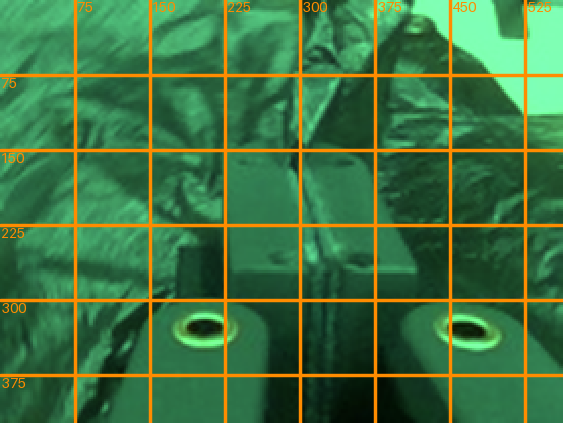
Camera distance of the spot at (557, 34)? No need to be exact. 52 centimetres
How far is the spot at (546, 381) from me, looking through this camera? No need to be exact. 7 centimetres
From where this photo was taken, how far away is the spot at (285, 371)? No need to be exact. 8 centimetres
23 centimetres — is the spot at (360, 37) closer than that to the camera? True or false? true
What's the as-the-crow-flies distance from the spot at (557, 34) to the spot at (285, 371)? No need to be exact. 49 centimetres
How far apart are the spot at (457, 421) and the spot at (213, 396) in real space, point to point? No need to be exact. 2 centimetres
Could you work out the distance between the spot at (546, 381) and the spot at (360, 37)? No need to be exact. 8 centimetres
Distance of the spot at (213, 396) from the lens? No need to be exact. 6 centimetres
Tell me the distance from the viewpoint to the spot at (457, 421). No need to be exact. 6 centimetres
